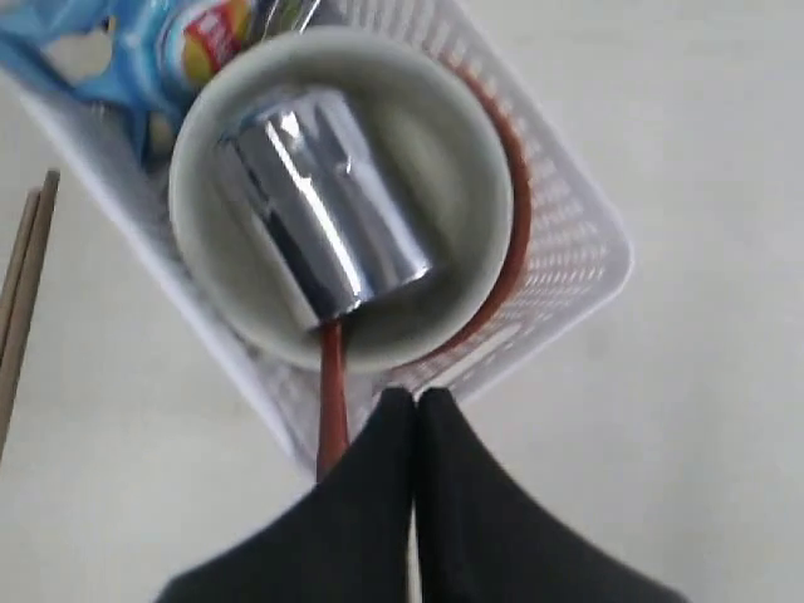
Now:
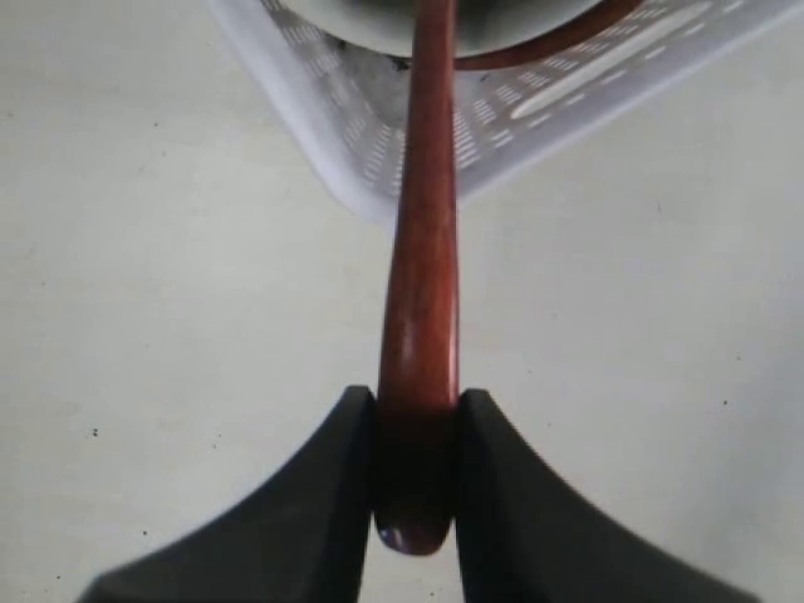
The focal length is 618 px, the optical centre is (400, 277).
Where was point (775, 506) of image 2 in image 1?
out of view
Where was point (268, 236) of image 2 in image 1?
[234, 511]
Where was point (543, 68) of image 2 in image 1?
[432, 364]
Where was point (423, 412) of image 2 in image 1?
moved
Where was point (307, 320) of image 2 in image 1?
hidden
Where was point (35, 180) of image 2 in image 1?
[41, 485]
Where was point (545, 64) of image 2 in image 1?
[433, 362]
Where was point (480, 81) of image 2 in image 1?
[391, 374]
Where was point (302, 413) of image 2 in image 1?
out of view
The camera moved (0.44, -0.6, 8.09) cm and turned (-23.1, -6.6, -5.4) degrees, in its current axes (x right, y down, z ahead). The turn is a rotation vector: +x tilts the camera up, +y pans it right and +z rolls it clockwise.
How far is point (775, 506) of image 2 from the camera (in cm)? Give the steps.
In image 1: out of view, so can't triangulate
Depth by eye ≈ 27.8 cm
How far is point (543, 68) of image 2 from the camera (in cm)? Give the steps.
In image 1: (432, 364)
Lens distortion: small
Corrected for the turn = (432, 364) rotated by (23.1, 6.6, 5.4) degrees = (510, 116)
Parallax in y = 116 − 68 = 48 px
Pixels from centre = 116 − 277 = -161 px
Depth = (focal length × move down − pixels from centre × move ahead) ÷ parallax = (618 × (-0.6) − (-161) × 8.09) ÷ 48 = (-370.8 − (-1302.49)) ÷ 48 = 931.69 ÷ 48 = 19.4 cm
